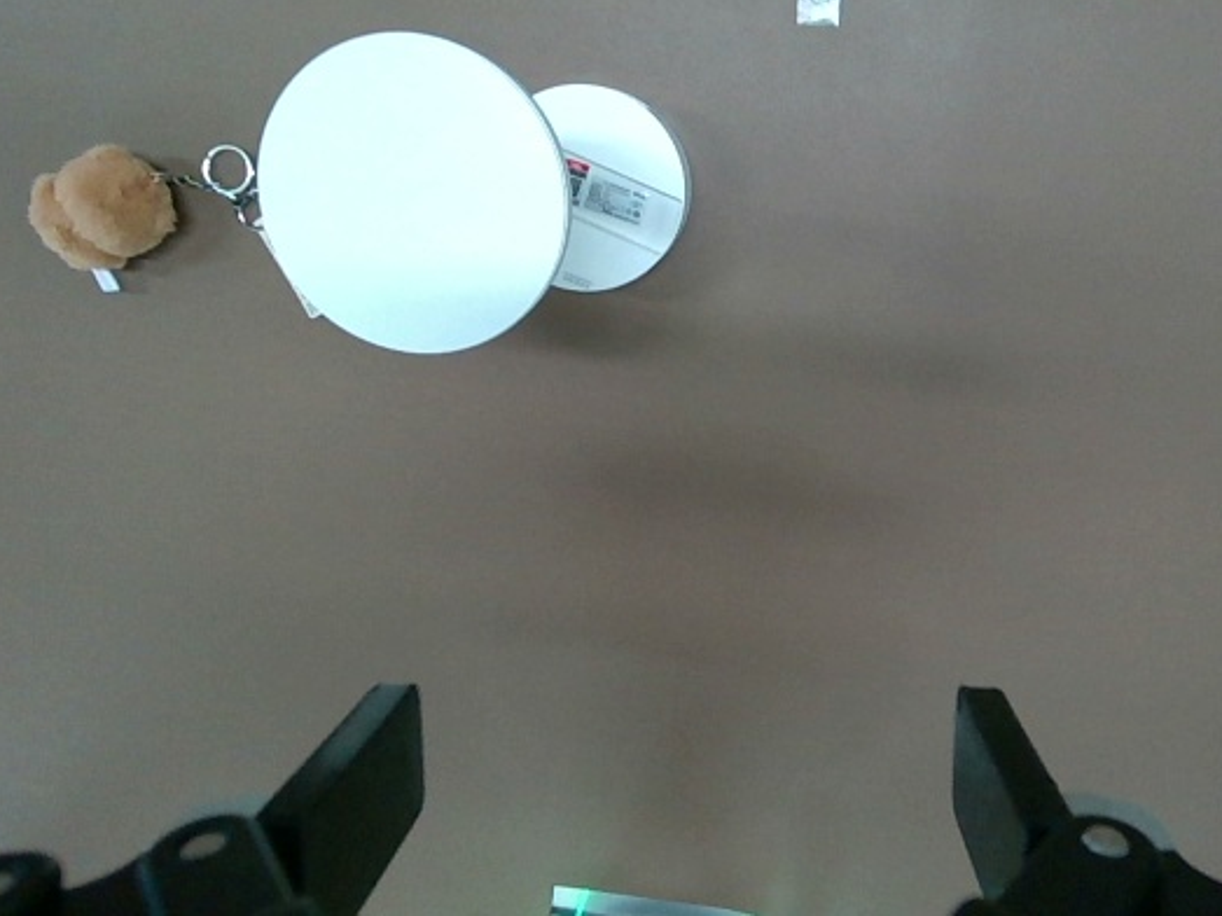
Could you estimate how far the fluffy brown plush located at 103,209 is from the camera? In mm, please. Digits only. 511
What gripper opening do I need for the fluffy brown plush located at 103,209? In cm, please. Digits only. 7
